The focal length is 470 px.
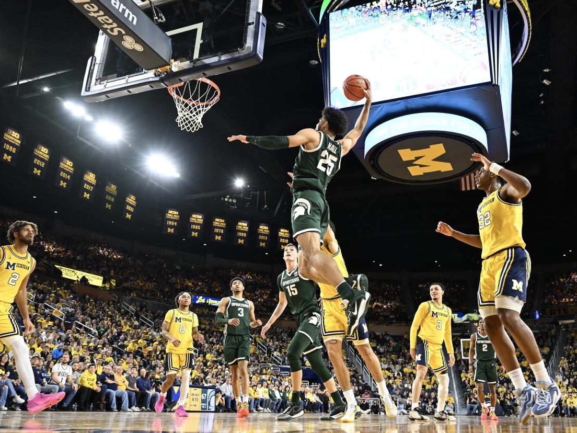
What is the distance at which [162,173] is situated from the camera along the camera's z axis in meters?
22.8

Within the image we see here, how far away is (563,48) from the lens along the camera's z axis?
12.5m

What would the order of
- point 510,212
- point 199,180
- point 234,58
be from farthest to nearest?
point 199,180 > point 234,58 > point 510,212

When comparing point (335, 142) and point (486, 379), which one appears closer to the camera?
point (335, 142)

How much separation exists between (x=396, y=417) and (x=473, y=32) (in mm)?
7224

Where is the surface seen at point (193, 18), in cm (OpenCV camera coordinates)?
(-149, -311, 733)

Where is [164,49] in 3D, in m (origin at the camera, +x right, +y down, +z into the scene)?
(-1.70, -2.27, 6.38)

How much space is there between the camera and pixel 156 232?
28.2m

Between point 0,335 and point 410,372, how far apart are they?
23.2 m

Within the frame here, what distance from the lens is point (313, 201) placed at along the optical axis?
394cm

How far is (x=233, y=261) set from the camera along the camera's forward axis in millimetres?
32477

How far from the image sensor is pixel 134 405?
11.0 meters

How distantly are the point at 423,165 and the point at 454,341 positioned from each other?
20.1 metres

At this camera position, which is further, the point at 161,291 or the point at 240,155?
the point at 161,291

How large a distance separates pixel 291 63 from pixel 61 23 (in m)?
6.80

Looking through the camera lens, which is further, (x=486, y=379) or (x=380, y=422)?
(x=486, y=379)

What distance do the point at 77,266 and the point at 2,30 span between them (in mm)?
13192

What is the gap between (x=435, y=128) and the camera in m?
10.0

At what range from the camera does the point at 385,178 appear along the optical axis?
12.5 meters

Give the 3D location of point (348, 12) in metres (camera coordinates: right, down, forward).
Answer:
(1.30, -4.41, 10.11)

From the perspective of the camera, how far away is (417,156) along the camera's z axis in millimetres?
11235

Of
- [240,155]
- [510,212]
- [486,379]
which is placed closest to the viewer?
[510,212]

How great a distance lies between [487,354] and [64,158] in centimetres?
1990
